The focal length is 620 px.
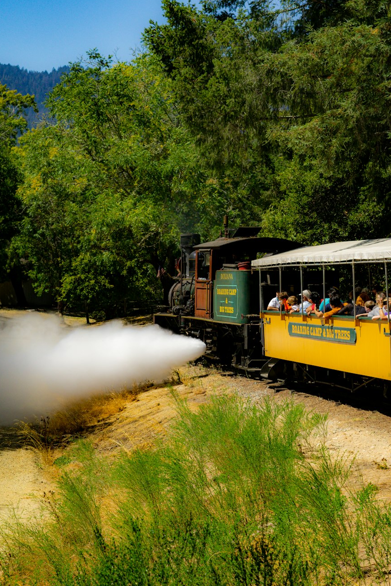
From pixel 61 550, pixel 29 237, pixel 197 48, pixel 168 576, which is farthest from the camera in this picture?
pixel 29 237

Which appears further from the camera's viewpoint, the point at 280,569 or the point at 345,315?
the point at 345,315

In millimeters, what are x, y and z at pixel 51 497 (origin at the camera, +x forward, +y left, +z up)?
(10211, 2354, -3349)

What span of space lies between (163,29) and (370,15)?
27.1 ft

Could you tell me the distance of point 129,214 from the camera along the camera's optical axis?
25441mm

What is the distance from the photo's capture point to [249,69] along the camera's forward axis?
15208mm

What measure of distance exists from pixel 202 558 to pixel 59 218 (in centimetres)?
2920

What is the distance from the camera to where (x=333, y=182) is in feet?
68.8

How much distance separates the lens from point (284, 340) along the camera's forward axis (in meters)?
13.5

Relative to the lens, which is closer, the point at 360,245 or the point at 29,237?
the point at 360,245

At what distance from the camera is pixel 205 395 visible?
14279mm

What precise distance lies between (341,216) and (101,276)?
1181 centimetres

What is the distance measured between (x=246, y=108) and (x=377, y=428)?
9.09 metres

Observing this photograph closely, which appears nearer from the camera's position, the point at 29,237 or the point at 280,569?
the point at 280,569

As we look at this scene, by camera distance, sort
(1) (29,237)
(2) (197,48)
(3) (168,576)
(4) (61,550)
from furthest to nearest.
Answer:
1. (1) (29,237)
2. (2) (197,48)
3. (4) (61,550)
4. (3) (168,576)

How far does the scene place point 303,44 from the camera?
14812 millimetres

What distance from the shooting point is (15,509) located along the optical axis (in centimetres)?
958

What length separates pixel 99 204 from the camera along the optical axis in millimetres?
26617

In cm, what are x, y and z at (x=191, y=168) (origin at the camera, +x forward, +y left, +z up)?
(2601, 16, 523)

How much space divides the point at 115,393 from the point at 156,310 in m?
13.5

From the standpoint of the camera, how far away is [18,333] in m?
29.7

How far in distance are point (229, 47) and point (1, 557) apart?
581 inches

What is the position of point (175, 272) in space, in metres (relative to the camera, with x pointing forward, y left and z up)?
(29.75, 0.94, 1.00)
